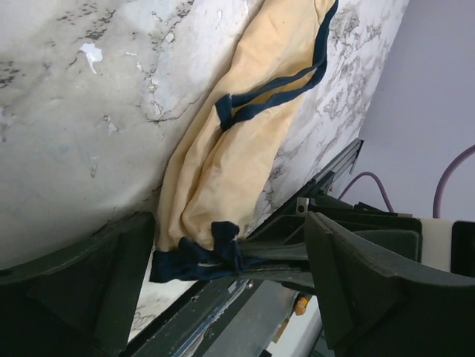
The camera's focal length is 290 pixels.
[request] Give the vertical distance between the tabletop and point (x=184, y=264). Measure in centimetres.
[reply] 2.6 cm
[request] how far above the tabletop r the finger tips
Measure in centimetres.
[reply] 3.6 cm
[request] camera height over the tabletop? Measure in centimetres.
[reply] 9.7 cm
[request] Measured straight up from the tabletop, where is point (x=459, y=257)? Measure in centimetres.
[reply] 15.4 cm
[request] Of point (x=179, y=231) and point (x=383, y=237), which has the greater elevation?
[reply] Point (x=383, y=237)
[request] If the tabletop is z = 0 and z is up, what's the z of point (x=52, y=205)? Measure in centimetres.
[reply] 0.0 cm
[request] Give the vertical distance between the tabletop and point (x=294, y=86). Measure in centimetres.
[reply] 2.4 cm
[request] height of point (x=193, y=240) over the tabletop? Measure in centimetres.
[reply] 2.4 cm
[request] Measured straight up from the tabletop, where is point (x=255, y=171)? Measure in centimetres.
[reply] 2.7 cm
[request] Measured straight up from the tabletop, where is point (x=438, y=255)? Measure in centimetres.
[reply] 14.4 cm
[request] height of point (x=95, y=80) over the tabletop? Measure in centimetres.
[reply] 0.0 cm
